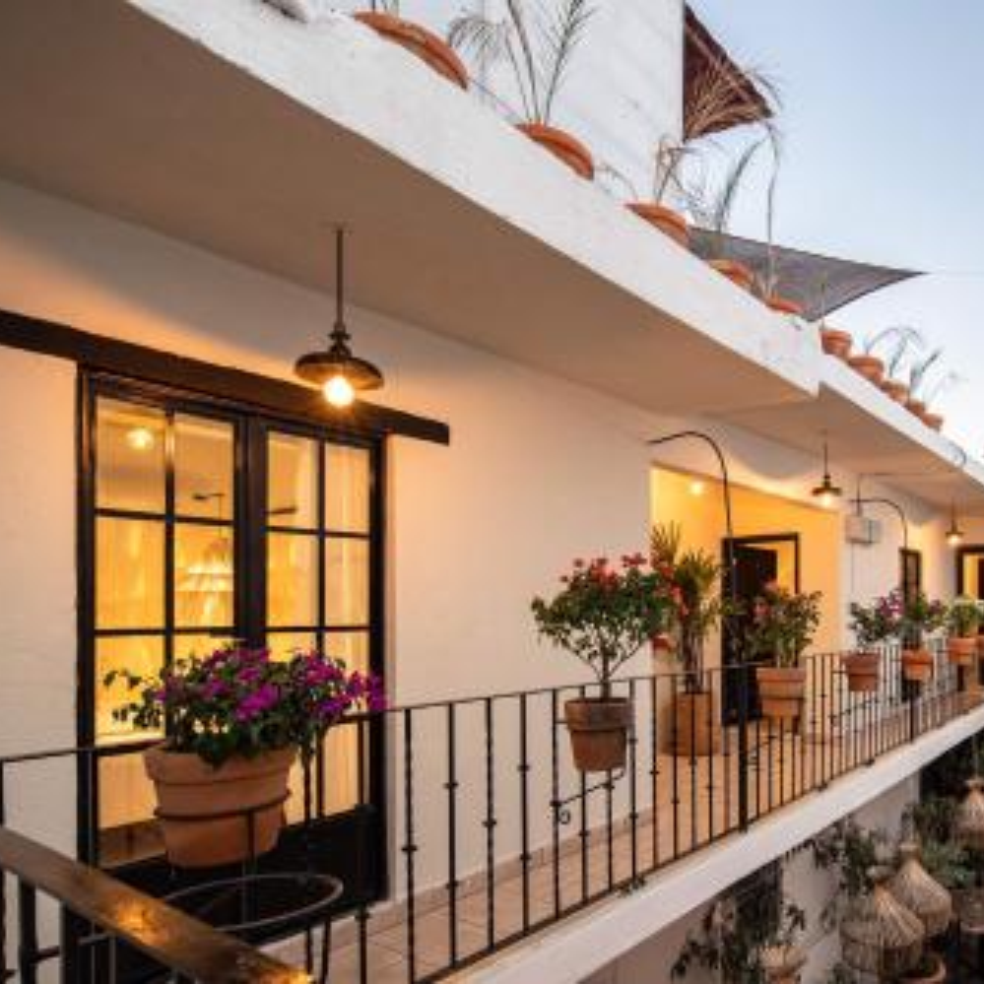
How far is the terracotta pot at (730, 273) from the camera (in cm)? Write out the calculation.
Opposite edges: (711, 260), (753, 286)
Real size ≈ 26.4 cm
Size in the image = √((753 - 711)² + (286 - 260)²) = 49 px
Focal length ≈ 950 px
Depth = focal length × real size / size in the image = 950 × 26.4 / 49 = 511.8 cm
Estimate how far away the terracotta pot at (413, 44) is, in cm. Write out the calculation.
Opposite edges: (355, 12), (468, 86)
Real size ≈ 43.9 cm
Size in the image = √((468 - 355)² + (86 - 12)²) = 135 px
Depth = focal length × real size / size in the image = 950 × 43.9 / 135 = 308.9 cm
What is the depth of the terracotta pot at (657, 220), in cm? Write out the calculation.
Opposite edges: (628, 202), (688, 243)
Real size ≈ 34.4 cm
Size in the image = √((688 - 628)² + (243 - 202)²) = 73 px
Depth = focal length × real size / size in the image = 950 × 34.4 / 73 = 447.7 cm
